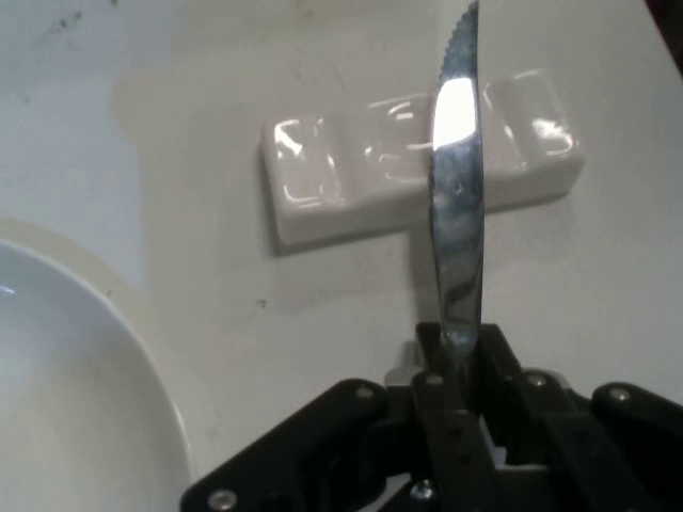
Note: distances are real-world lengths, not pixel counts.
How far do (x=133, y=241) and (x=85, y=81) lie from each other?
2.75 inches

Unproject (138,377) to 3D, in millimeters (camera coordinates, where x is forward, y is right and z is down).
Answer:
(195, -61, 37)

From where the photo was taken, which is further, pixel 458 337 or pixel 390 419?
pixel 458 337

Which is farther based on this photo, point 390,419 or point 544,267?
point 544,267

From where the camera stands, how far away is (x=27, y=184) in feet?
0.773

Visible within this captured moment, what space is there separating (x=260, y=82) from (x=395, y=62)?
0.053m

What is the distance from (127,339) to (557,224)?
0.152m

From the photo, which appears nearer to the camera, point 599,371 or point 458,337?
point 458,337

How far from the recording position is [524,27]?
0.261 meters

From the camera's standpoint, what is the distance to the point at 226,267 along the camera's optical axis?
0.227 m

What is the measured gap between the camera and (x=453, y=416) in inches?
4.70

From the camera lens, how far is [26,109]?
24.6 centimetres

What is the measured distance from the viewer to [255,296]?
224mm

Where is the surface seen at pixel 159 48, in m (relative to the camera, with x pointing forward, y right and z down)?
(0.256, -0.072, -0.081)

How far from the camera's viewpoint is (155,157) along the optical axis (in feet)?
0.788

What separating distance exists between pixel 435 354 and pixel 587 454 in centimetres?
6.0

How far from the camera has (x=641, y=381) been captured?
21.7 cm

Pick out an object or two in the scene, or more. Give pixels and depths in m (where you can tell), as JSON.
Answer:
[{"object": "silver table knife", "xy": [457, 204]}, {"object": "white plate", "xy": [75, 396], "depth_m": 0.203}]
